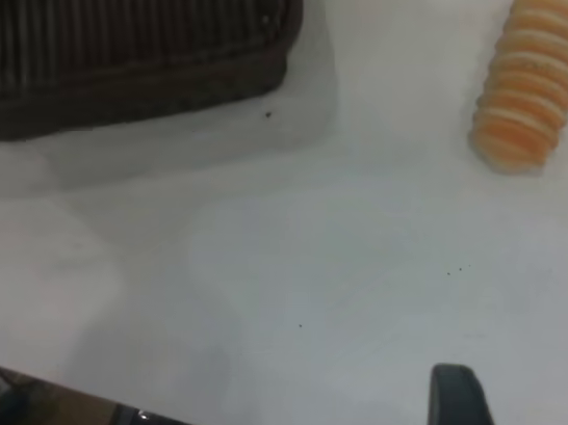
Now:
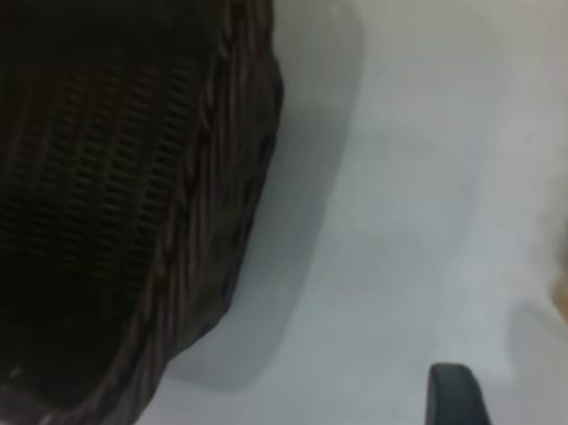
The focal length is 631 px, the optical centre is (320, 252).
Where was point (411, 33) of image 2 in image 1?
[397, 20]
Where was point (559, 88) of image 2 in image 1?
[481, 47]
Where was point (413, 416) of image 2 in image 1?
[404, 223]
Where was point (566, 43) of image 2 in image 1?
[484, 25]
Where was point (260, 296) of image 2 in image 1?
[303, 165]
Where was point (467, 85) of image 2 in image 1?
[430, 46]
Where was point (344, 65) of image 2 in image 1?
[357, 37]
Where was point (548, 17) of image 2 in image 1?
[474, 13]
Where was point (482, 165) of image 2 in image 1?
[440, 86]
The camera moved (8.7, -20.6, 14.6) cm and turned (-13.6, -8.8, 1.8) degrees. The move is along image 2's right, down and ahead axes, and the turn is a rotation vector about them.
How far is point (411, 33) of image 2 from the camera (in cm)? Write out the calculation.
Same point in image 1: (397, 20)
Lens distortion: small
Without the rotation = (397, 20) rotated by (13.6, 8.8, -1.8) degrees = (504, -187)
Disparity in y = -187 − 33 = -220 px
Pixels from centre = -187 − 252 = -439 px
Depth = (focal length × move down − pixels from centre × move ahead) / disparity = (631 × (-20.6) − (-439) × 14.6) / (-220) = (-12998.6 − (-6409.4)) / (-220) = -6589.2 / (-220) = 30.0 cm
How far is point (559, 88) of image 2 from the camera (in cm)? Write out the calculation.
Same point in image 1: (481, 47)
Lens distortion: small
Without the rotation = (481, 47) rotated by (13.6, 8.8, -1.8) degrees = (607, -163)
Disparity in y = -163 − 88 = -251 px
Pixels from centre = -163 − 252 = -415 px
Depth = (focal length × move down − pixels from centre × move ahead) / disparity = (631 × (-20.6) − (-415) × 14.6) / (-251) = (-12998.6 − (-6059)) / (-251) = -6939.6 / (-251) = 27.6 cm
